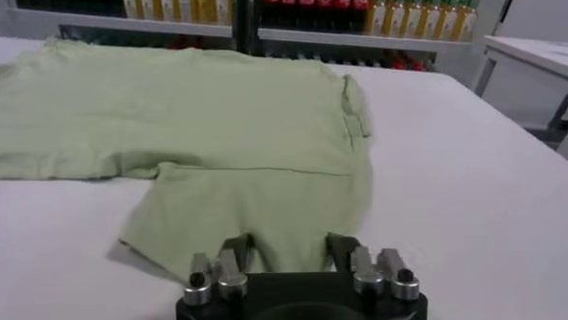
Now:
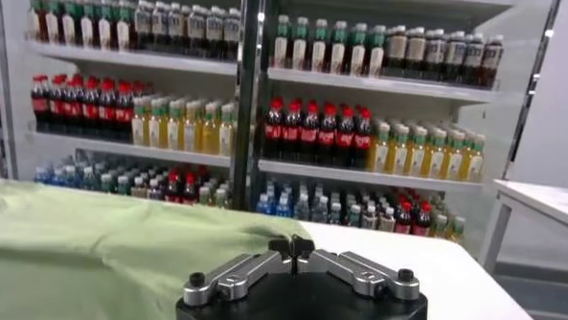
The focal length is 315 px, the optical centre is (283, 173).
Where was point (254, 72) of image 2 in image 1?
out of view
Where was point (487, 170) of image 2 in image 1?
[477, 28]
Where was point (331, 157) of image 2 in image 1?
[330, 21]
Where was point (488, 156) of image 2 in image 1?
[481, 15]
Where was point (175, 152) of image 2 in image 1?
[172, 24]
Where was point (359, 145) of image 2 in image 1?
[358, 6]
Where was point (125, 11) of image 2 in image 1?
out of view
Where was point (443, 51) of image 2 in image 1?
out of view
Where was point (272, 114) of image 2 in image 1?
out of view
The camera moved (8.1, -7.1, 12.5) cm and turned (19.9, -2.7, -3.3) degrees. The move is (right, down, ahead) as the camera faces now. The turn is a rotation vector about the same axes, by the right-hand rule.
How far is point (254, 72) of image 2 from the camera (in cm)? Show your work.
Match in image 1: out of view, so can't triangulate
Estimated depth: about 112.0 cm
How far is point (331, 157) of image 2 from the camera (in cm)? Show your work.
Match in image 1: (330, 21)
Lens distortion: small
With the camera's turn undone = (330, 21) rotated by (-19.9, 2.7, 3.3) degrees = (345, 143)
Parallax in x = 345 - 331 = 14 px
Pixels from centre = 345 - 283 = 62 px
Depth = (focal length * move right - pixels from centre * move ahead) / parallax = (315 * 8.1 - 62 * 12.5) / 14 = (2551.5 - 775) / 14 = 1776.5 / 14 = 126.9 cm
